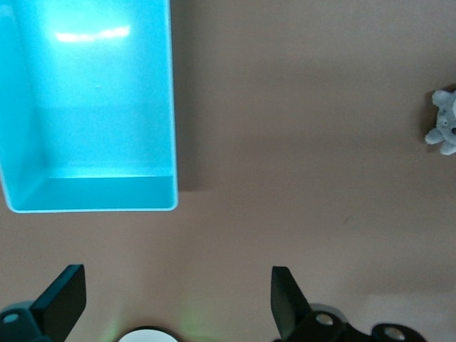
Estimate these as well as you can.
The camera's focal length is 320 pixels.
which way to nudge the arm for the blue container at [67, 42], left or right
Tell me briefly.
Hmm, left.

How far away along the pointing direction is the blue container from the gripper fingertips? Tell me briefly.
Roughly 31.6 cm.

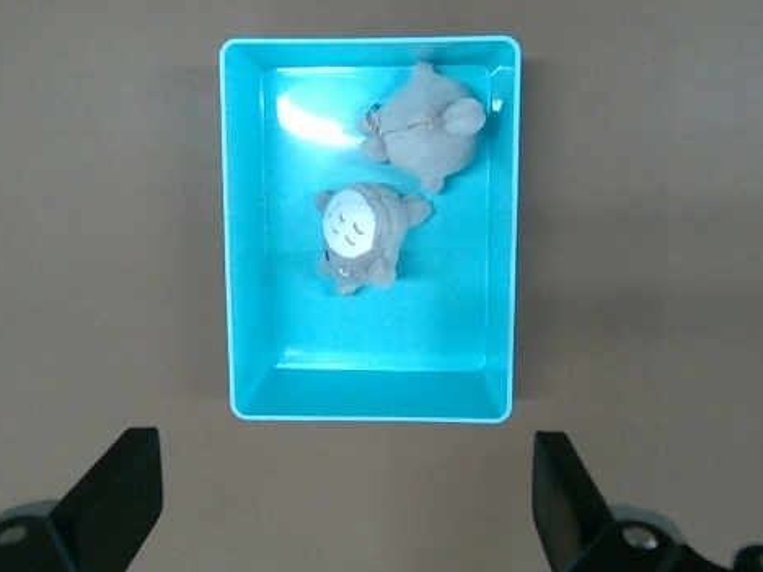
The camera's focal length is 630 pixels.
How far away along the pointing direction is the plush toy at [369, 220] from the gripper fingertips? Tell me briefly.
Roughly 38.9 cm.

